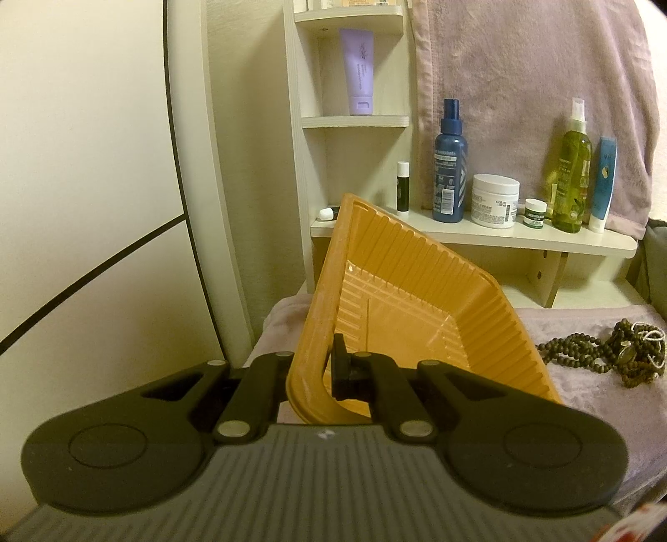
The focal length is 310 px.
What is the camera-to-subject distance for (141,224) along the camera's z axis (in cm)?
39.8

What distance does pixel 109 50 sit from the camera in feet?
0.92

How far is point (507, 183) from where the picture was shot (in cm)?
33.7

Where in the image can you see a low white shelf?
(479, 238)

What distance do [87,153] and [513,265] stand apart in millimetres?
665

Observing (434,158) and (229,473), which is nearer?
(229,473)

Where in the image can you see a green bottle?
[572, 176]

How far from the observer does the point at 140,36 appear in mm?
330

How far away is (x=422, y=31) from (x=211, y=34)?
35.8cm

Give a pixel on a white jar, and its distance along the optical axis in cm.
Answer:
(496,199), 34.0 cm

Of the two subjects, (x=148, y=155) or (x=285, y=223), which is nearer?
(x=148, y=155)

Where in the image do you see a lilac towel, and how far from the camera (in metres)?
(520, 84), 0.310 metres

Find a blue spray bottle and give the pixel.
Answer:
(449,162)

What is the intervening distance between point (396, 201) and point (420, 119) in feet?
0.41

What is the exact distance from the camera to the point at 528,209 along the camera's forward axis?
1.162 feet

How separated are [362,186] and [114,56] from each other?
0.44 m

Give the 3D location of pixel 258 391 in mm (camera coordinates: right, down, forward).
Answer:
(-18, 34, 77)

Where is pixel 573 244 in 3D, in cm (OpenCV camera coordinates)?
(33.1, -3.0, 31.7)

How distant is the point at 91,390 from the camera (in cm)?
30.6

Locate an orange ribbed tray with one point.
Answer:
(416, 292)

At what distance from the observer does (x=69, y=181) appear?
275 mm

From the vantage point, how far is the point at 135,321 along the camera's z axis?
392 mm

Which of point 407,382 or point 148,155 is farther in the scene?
point 148,155
